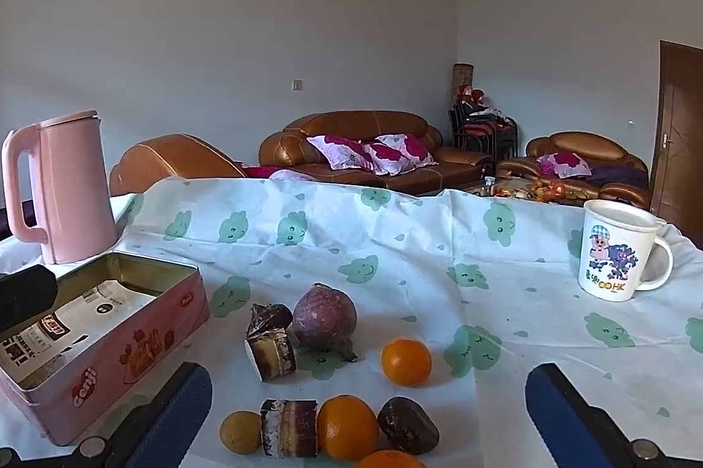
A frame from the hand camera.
> If the purple fruit located at [324, 323] had to go to where the white cartoon mug located at [618, 234] is, what would the move be in the camera's left/right, up/down and forward/back directions? (Unit: m) Positive means right and up and forward.
(0.298, 0.073, 0.066)
> Is the purple fruit located at [324, 323] narrow enough to fit between fingers with a 0.1 m opening? (Y/N)
Y.
